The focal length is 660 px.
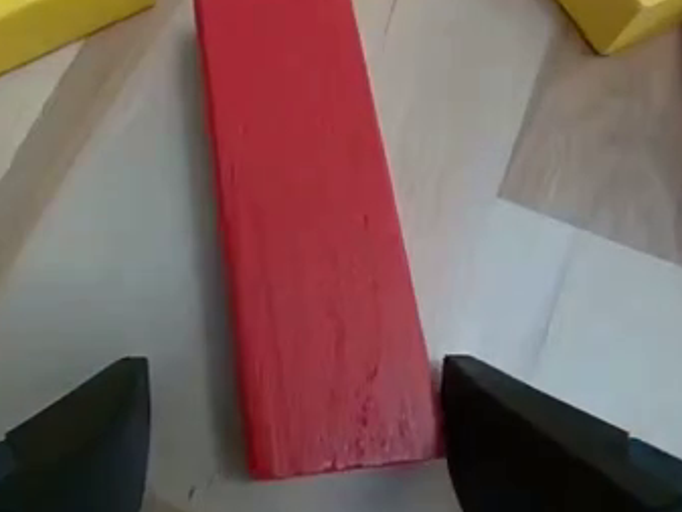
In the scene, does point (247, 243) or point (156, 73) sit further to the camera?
point (156, 73)

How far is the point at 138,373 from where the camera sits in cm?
9.4

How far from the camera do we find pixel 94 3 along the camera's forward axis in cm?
12.0

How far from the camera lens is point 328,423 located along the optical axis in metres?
0.096

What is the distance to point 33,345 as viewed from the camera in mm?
105

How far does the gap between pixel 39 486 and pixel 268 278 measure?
4.9cm

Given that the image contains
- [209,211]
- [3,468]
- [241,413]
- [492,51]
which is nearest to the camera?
[3,468]

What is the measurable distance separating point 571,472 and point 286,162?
6.1cm

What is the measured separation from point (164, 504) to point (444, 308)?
5.8cm

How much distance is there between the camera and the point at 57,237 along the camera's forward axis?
112 millimetres

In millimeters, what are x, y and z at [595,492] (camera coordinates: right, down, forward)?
(25, 24, 71)

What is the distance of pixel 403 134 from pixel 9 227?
76mm

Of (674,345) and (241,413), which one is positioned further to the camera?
(674,345)

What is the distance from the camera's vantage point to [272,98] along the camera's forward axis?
112 mm

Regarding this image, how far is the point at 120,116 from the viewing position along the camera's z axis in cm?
12.2

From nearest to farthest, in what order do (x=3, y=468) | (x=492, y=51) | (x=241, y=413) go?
(x=3, y=468), (x=241, y=413), (x=492, y=51)

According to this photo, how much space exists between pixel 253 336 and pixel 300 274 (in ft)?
0.040

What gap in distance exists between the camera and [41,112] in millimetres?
120

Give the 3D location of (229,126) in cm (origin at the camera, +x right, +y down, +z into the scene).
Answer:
(-1.9, -2.2, 10.9)

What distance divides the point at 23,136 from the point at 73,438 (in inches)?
2.78

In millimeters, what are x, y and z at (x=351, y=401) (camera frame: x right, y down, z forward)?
(1, 21, 98)

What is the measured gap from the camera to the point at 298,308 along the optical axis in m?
0.101

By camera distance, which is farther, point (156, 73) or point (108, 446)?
point (156, 73)
